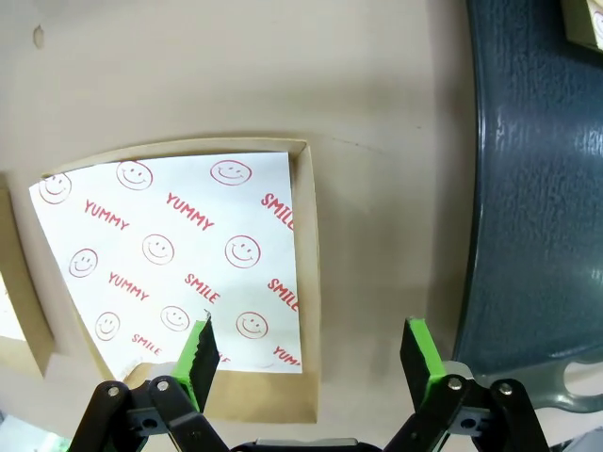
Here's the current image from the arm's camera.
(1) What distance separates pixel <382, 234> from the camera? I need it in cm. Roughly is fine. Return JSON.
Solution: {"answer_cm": 16}
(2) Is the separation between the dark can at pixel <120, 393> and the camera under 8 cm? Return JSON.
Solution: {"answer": null}
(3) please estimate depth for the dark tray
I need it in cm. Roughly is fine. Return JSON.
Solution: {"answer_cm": 14}
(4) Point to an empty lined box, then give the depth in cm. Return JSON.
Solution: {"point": [180, 244], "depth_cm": 17}
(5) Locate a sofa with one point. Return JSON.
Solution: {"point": null}
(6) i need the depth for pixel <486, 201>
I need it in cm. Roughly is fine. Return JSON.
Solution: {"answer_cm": 14}
